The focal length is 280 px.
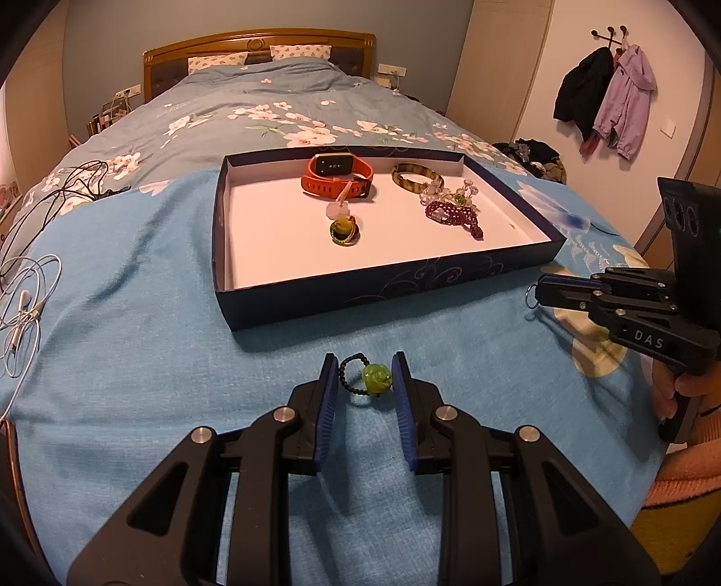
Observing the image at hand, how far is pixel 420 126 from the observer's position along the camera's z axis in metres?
0.866

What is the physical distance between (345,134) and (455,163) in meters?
0.346

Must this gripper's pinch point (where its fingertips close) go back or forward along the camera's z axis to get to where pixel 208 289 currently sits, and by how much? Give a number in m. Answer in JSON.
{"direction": "forward", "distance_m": 0.025}

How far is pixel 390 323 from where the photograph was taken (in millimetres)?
162

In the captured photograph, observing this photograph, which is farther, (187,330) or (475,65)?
(475,65)

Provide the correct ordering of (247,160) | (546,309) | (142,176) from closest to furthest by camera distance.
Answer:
(546,309) → (247,160) → (142,176)

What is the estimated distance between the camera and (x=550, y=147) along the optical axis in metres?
1.344

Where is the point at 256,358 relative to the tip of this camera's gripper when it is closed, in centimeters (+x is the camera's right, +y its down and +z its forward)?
(-5.5, 0.0, 0.2)

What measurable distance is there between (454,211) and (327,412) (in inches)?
8.71

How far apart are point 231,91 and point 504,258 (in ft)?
3.991

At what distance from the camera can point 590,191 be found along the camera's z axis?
45.65 inches

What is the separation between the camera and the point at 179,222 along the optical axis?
192mm

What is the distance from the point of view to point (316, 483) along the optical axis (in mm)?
97

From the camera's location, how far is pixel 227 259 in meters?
0.169

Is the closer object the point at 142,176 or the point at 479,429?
the point at 479,429

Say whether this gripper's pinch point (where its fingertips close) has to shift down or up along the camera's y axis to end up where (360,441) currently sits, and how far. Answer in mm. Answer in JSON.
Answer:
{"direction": "down", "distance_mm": 34}

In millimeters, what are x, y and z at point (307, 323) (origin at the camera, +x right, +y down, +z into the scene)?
(-32, 18, 152)

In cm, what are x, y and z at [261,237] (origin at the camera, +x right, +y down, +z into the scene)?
(-7.7, -4.0, 19.6)

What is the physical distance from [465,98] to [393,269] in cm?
262.7

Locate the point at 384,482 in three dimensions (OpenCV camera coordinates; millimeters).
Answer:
(9, 85, 101)

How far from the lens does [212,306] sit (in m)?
0.147

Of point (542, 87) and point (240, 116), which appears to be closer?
point (240, 116)

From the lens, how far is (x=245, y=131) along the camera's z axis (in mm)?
450

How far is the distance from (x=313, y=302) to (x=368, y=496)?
10.2cm

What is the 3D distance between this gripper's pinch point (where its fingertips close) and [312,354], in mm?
28

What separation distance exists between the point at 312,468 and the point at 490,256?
0.562ft

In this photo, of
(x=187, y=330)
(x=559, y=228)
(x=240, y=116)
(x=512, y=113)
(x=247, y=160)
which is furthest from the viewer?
(x=512, y=113)
